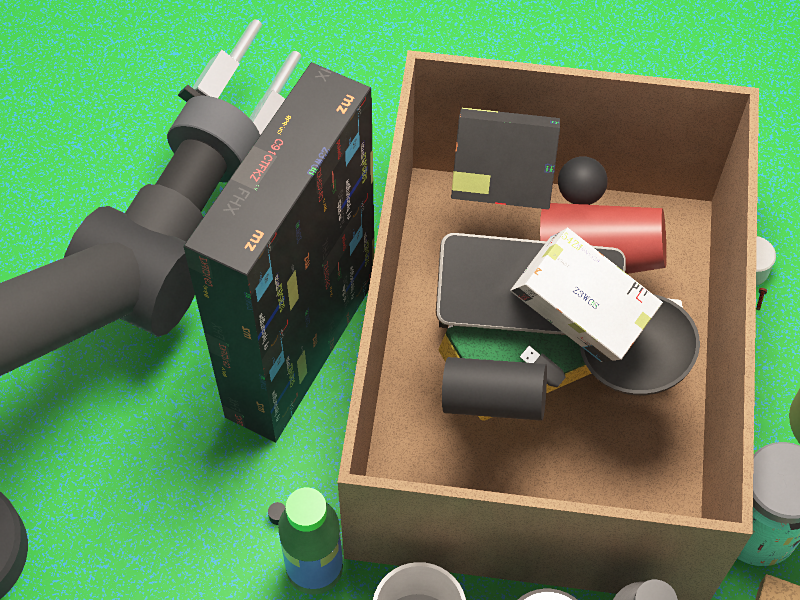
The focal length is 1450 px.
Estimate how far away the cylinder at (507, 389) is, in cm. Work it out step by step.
Physical size ≈ 7.8 cm
Endpoints: (442, 384), (545, 392)
Size in pixels = √((545 − 442)² + (392 − 384)²) = 103 px
Distance from the camera = focal length × physical size ÷ size in pixels = 1450 × 7.8 ÷ 103 = 109.8 cm
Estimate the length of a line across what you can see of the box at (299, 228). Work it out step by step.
Physical size ≈ 24.7 cm
Endpoints: (213, 370), (371, 111)
Size in pixels = √((371 − 213)² + (370 − 111)²) = 303 px
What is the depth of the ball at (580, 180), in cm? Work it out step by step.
Physical size ≈ 4.2 cm
Endpoints: (558, 180), (607, 180)
Size in pixels = 607 − 558 = 49 px
Distance from the camera = focal length × physical size ÷ size in pixels = 1450 × 4.2 ÷ 49 = 124.3 cm
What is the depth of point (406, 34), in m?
1.474
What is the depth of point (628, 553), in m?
1.107
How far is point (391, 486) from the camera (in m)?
1.056
